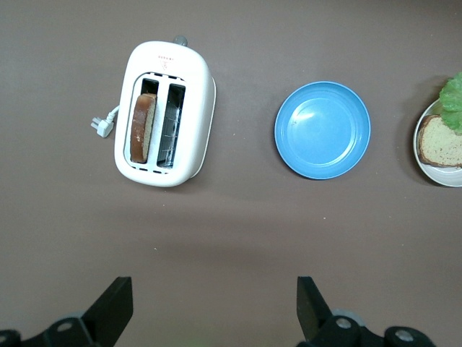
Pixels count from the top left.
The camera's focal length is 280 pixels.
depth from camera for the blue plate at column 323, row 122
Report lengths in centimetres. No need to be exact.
Around 59 cm.
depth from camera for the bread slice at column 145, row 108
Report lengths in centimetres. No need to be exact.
Around 40 cm.
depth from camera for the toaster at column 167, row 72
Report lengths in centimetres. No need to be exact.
Around 42 cm.
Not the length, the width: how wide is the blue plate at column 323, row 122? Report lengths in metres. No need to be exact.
Looks like 0.20 m.
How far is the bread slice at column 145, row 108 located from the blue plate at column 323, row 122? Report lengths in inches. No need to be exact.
roughly 14 in
